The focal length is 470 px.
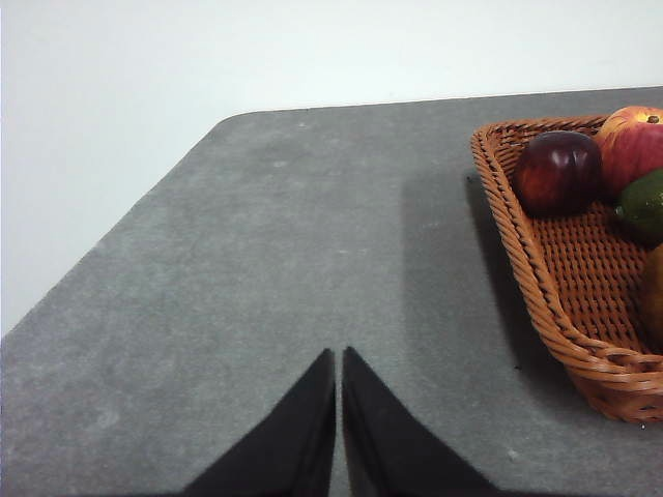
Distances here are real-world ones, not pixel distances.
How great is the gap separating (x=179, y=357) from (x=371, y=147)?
36.7 cm

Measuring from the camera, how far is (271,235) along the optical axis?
0.413m

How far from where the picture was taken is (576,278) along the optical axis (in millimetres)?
308

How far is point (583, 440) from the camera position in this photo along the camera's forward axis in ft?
0.731

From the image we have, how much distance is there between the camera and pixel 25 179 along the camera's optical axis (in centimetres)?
80.4

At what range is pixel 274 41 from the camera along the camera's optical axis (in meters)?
0.681

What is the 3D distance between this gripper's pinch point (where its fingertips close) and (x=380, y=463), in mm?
51

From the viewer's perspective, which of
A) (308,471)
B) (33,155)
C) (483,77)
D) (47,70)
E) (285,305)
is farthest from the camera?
(33,155)

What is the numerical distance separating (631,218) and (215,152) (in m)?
0.490

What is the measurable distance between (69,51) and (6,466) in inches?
26.42

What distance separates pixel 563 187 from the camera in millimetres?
342

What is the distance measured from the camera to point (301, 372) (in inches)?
10.83

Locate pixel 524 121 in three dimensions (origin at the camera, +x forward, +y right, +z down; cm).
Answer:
(41.0, 16.1, -11.1)

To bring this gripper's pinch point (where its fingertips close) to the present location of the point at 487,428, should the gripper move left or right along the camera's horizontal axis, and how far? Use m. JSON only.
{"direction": "right", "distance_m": 0.072}

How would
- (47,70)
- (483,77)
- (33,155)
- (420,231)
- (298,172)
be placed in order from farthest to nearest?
(33,155) > (47,70) > (483,77) > (298,172) > (420,231)

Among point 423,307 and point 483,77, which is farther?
point 483,77

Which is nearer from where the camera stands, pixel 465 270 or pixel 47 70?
pixel 465 270

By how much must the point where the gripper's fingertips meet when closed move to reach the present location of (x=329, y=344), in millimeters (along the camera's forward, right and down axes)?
(169, -7, 30)

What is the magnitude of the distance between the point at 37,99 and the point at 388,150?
581 millimetres

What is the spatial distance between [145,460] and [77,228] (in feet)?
2.393

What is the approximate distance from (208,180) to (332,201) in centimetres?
16.3

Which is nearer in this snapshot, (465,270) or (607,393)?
(607,393)

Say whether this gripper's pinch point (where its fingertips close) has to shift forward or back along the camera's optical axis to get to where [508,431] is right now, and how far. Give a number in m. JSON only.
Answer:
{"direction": "forward", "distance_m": 0.107}

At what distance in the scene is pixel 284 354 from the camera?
0.289m

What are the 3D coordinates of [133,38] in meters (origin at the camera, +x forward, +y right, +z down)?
(0.699, -0.305, -0.312)

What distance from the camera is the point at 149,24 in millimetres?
688

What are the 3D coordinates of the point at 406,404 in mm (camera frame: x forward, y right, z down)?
(249, 36, 82)
